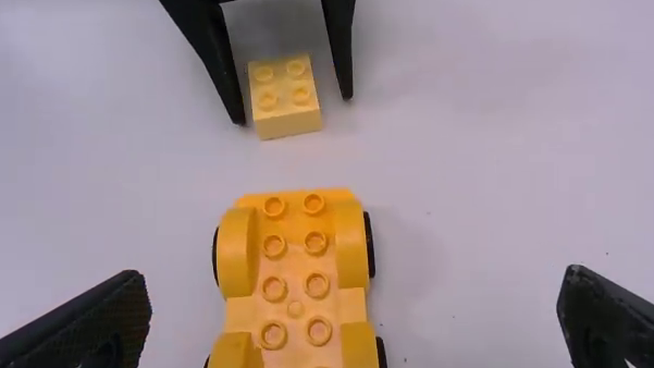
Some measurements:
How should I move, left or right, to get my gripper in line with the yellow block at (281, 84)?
left
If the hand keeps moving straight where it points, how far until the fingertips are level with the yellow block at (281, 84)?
around 0.134 metres
